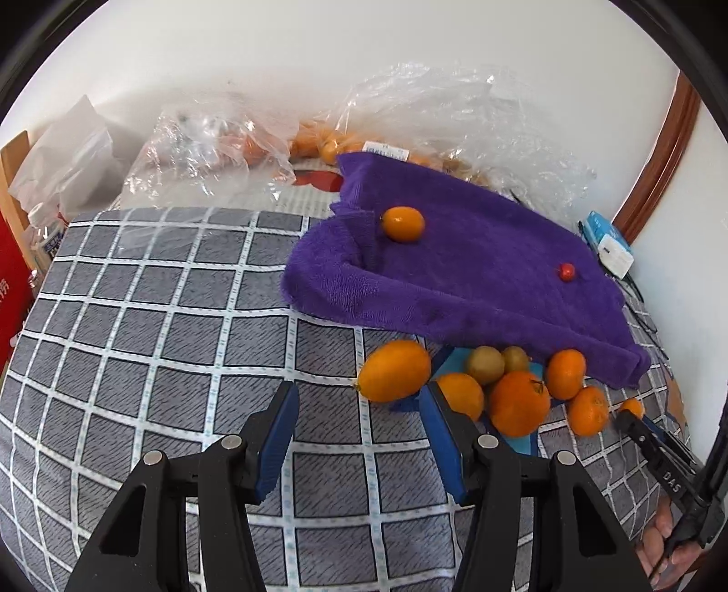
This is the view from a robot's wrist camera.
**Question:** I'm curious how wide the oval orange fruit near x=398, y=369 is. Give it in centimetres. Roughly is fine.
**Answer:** approximately 3 cm

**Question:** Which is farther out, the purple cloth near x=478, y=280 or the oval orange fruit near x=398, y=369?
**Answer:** the purple cloth

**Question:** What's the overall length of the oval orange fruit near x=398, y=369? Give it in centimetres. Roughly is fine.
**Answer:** approximately 4 cm

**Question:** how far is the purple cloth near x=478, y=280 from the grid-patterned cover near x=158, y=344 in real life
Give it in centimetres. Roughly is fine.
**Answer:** approximately 25 cm

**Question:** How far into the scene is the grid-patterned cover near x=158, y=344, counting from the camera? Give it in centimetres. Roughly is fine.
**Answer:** approximately 14 cm

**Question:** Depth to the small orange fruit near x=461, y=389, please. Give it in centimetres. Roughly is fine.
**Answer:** approximately 14 cm

